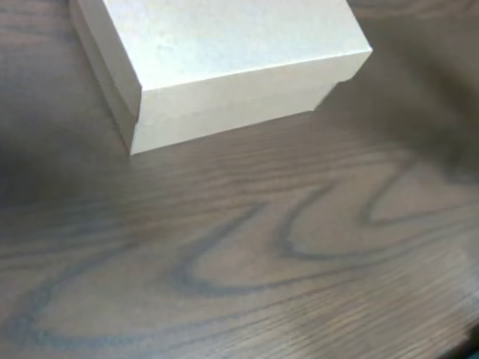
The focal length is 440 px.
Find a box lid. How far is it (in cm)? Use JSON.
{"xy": [203, 52], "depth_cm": 28.6}
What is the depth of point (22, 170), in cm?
31.4
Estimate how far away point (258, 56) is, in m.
0.303
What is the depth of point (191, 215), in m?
0.358
